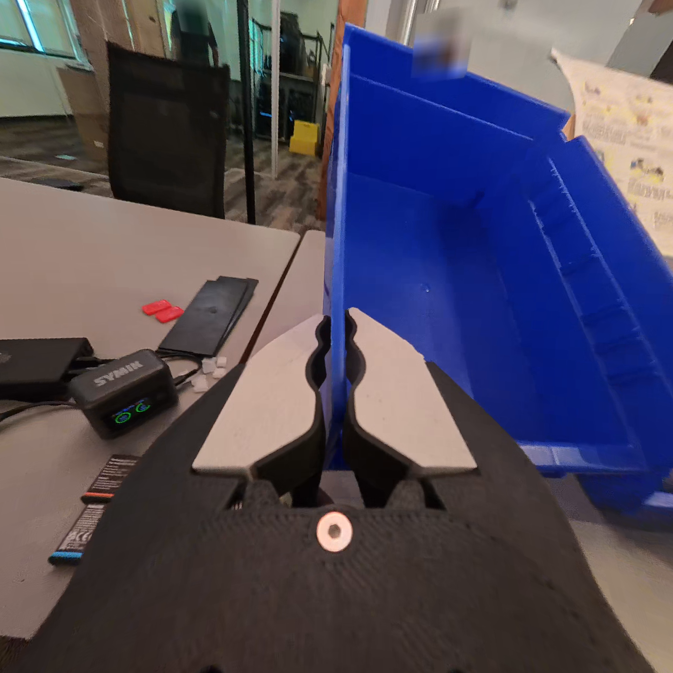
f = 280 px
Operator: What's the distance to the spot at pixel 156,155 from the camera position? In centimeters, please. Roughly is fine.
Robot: It's roughly 92 cm from the lens.
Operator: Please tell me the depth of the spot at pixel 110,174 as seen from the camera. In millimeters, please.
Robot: Maybe 975 mm.
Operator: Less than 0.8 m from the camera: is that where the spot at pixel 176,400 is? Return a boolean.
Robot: true
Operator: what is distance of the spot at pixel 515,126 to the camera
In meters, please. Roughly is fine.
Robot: The depth is 0.26 m.
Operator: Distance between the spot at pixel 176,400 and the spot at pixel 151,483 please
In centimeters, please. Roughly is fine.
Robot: 30 cm
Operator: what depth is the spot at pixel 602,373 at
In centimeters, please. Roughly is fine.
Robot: 19 cm from the camera.
